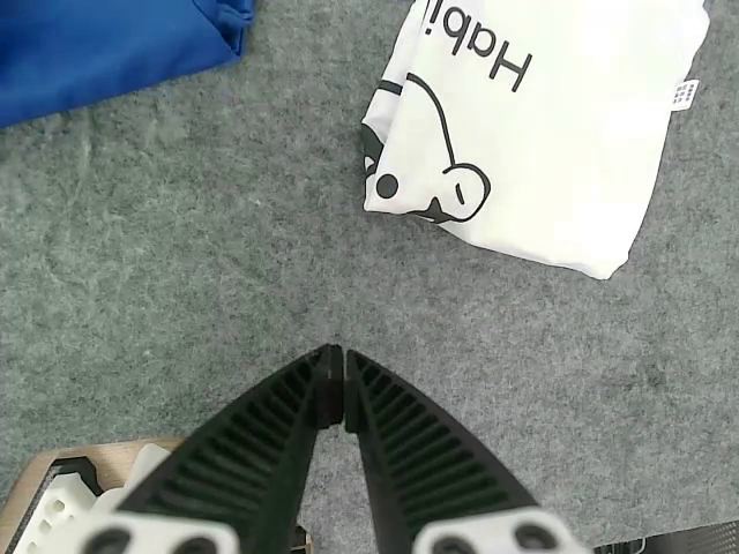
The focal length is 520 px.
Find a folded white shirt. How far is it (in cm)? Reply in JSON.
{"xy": [543, 127], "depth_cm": 24.5}
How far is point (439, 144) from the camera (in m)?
0.236
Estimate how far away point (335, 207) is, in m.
0.255
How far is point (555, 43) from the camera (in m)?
0.245
